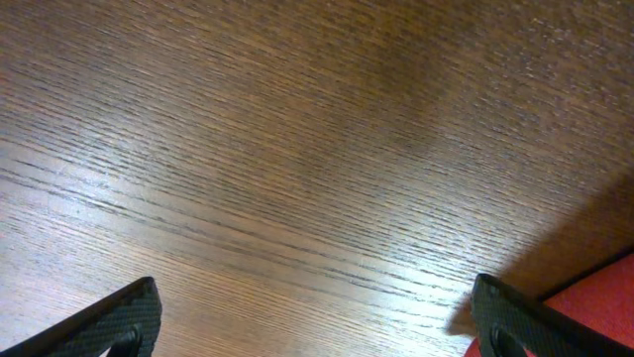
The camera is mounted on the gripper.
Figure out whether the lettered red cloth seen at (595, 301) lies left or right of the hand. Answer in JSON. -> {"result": "right"}
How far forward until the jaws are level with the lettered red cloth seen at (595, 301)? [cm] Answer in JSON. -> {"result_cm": 1.7}
